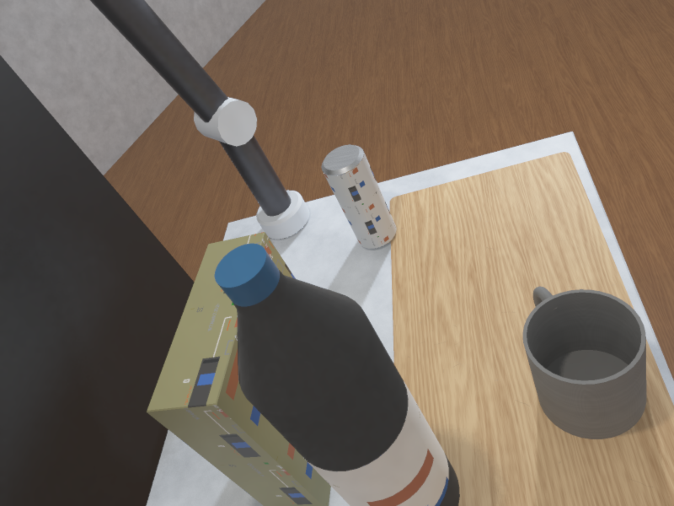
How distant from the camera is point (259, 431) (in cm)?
42.2

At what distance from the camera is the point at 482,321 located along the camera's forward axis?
22.94 inches

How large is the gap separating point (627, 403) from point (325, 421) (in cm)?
25.7

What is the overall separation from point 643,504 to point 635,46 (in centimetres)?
233.0

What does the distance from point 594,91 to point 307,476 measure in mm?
2143

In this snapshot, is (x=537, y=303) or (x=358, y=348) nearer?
(x=358, y=348)

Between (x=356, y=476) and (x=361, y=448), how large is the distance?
1.29 inches

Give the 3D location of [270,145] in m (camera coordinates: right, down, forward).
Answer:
(-0.339, -0.550, 2.849)

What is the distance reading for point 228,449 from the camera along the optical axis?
430 millimetres

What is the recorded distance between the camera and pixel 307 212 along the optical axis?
80.9 centimetres

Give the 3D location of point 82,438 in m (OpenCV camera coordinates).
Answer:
(-0.323, 0.235, 0.707)

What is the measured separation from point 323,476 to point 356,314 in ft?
0.433

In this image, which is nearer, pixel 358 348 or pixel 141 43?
pixel 358 348

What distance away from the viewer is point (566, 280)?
578 mm

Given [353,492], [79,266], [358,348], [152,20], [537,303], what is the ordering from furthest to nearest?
[79,266]
[152,20]
[537,303]
[353,492]
[358,348]

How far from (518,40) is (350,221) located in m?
2.324

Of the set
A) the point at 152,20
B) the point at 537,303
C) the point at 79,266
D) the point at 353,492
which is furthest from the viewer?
the point at 79,266

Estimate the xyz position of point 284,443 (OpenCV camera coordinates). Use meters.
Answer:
(-0.043, 0.155, 0.455)

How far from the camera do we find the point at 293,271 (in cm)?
75.1

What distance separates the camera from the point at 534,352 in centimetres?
48.1

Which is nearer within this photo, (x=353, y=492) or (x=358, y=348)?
(x=358, y=348)

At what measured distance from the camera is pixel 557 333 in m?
0.495

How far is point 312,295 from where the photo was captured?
0.311m
